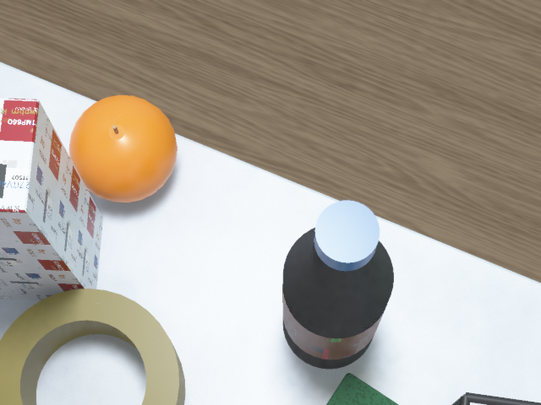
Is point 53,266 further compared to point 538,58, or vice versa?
point 538,58

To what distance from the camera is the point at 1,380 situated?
70.8cm

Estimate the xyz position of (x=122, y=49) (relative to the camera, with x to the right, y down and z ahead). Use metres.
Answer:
(-0.228, -0.237, 1.816)

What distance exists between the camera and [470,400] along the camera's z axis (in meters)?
0.636

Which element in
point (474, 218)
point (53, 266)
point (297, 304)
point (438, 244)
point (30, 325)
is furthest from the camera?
point (474, 218)

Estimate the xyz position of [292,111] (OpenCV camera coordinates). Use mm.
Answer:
(33, -138, 1784)

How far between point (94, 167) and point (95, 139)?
18 mm

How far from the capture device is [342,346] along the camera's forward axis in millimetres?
674

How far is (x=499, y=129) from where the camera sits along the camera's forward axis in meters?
1.773

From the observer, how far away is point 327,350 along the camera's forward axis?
0.688m

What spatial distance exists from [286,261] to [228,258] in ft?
0.497

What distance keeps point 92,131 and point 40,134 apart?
0.152 metres

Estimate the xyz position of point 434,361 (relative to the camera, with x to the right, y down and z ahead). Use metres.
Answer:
(0.106, 0.103, 0.758)

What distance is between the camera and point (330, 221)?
1.792 ft

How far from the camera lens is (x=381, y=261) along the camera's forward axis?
0.612 meters

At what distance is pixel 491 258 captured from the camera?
5.631 ft

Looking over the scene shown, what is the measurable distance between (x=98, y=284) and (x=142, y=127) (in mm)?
112

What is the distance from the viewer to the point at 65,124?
31.78 inches

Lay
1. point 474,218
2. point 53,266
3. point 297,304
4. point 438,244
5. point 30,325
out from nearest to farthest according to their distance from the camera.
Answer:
point 297,304 < point 53,266 < point 30,325 < point 438,244 < point 474,218

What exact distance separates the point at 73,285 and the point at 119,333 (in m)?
0.044

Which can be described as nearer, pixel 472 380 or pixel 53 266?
pixel 53 266

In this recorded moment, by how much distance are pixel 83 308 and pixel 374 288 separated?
8.01 inches
